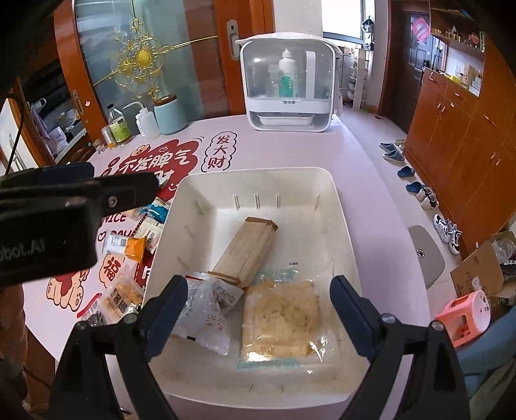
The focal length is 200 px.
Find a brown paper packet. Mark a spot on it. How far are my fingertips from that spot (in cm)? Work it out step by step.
Where the fingertips would meet: at (260, 276), depth ≈ 12.9 cm
Brown paper packet: at (248, 250), depth ≈ 28.5 cm
Ahead = object depth - fingertip depth = 28.5 - 12.9 = 15.6 cm
Right of the fingertips ≈ -1.6 cm
Down from the fingertips ≈ 0.4 cm
Distance = sqrt(ahead^2 + right^2 + down^2) = sqrt(15.6^2 + (-1.6)^2 + 0.4^2) = 15.7 cm
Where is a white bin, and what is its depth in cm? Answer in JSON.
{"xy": [335, 206], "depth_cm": 25.9}
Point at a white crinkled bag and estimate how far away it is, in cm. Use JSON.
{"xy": [206, 313], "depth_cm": 21.1}
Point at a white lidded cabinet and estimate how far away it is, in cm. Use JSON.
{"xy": [286, 83], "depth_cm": 44.1}
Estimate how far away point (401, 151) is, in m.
1.651
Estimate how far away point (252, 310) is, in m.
0.232
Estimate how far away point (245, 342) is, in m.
0.209
